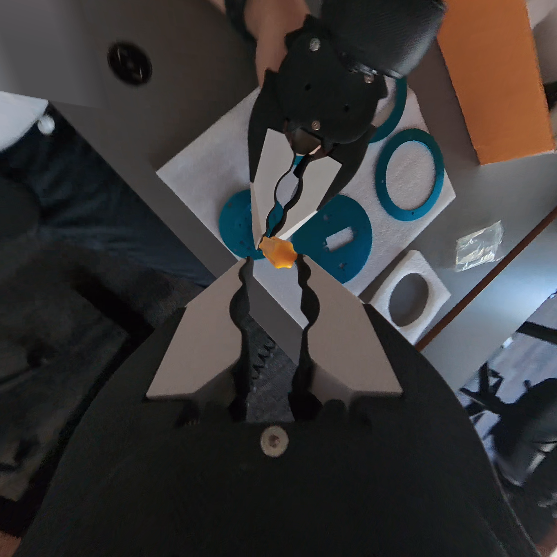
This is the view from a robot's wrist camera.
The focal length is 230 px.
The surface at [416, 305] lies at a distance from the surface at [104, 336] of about 103.3 centimeters.
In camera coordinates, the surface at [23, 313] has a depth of 79.5 centimeters.
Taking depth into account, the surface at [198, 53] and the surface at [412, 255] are 35.4 centimeters apart.
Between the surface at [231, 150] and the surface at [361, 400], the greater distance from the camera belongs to the surface at [231, 150].
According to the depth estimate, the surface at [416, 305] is 38.8 centimeters from the camera.
